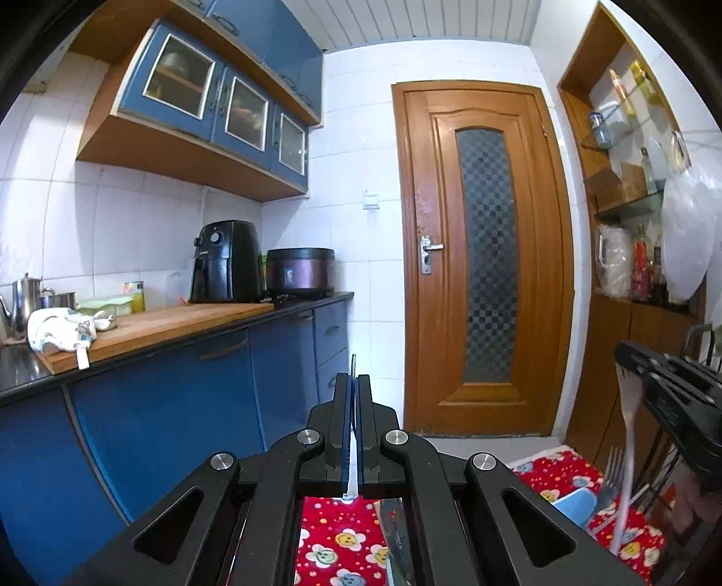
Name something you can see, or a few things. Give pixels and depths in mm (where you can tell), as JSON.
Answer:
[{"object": "fork", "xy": [610, 478]}, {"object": "red flowered cloth", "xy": [559, 469], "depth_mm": 316}, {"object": "wooden door", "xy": [480, 256], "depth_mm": 1209}, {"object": "pale long handle", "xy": [627, 455]}]

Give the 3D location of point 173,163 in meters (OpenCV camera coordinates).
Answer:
(-0.648, -0.518, 0.735)

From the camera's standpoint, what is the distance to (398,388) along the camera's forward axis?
140.4 centimetres

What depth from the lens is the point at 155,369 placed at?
38.3cm

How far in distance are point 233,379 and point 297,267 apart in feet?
2.047

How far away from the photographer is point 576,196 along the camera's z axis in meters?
0.996

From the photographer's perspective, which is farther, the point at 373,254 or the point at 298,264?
the point at 373,254

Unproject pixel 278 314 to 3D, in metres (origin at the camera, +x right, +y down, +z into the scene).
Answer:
(-0.215, 0.015, 0.760)

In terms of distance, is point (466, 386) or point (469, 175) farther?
point (466, 386)

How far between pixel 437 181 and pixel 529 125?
0.656m

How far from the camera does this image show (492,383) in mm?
1265

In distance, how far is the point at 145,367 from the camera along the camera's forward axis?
36.3 centimetres

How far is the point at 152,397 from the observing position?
0.372m

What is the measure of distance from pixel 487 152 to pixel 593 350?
1072 millimetres

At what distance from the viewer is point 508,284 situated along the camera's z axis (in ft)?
3.899

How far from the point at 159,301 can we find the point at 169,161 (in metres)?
0.511

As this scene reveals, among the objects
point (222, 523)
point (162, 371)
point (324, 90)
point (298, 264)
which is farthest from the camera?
point (324, 90)

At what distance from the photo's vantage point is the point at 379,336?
1.396 m
